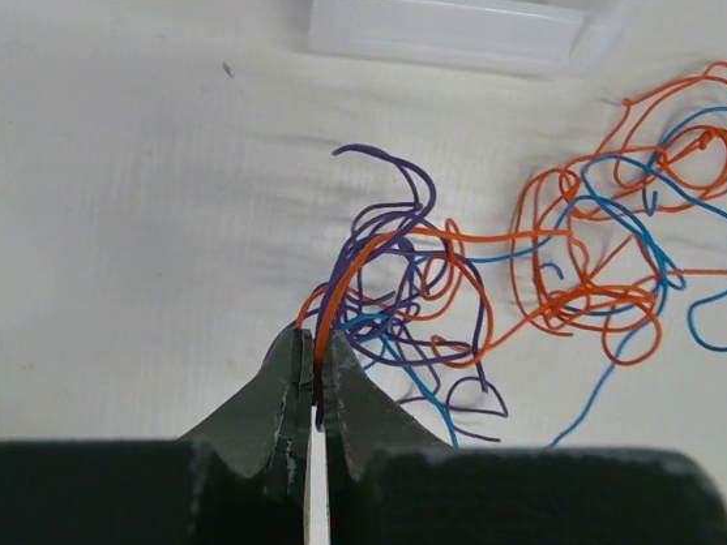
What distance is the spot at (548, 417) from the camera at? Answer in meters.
~0.297 meters.
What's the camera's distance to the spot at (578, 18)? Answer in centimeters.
~21.8 centimeters.
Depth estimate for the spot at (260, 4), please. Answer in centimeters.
~23.9 centimeters.
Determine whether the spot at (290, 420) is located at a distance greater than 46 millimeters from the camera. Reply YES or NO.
YES.
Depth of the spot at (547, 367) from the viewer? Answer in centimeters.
~29.2 centimeters.
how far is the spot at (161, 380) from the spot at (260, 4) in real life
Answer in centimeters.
~17.3 centimeters.
